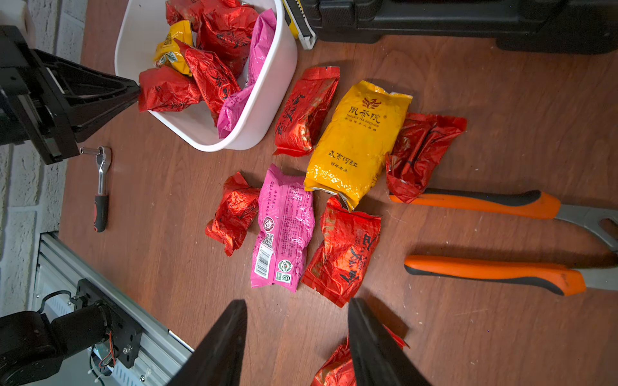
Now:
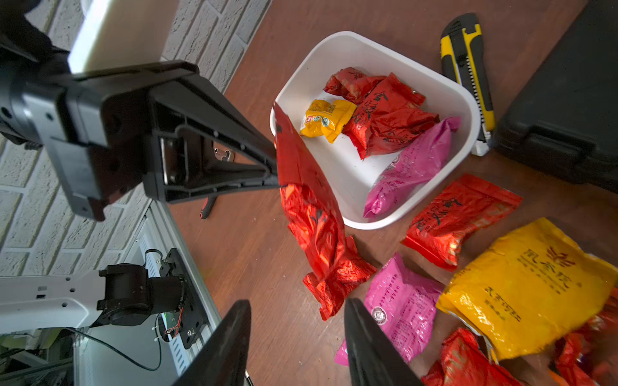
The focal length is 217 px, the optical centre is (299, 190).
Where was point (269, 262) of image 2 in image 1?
[179, 238]
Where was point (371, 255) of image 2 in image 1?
[259, 181]
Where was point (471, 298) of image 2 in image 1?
[322, 167]
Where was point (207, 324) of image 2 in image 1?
[143, 332]
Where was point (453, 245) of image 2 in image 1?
[302, 131]
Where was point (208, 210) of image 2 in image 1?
[102, 220]
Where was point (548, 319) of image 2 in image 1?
[373, 154]
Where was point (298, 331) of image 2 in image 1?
[223, 284]
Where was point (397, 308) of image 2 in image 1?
[280, 210]
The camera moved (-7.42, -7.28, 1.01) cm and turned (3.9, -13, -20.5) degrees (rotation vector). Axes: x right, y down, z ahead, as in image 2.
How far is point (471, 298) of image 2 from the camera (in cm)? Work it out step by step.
Match in image 1: (322, 167)
Lens distortion: small, but non-square pixels can throw off triangulation
Depth by eye ≈ 17.7 cm
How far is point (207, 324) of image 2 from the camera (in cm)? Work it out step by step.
Match in image 1: (143, 332)
Lens distortion: small, but non-square pixels can throw off triangulation
Depth by eye ≈ 40.2 cm
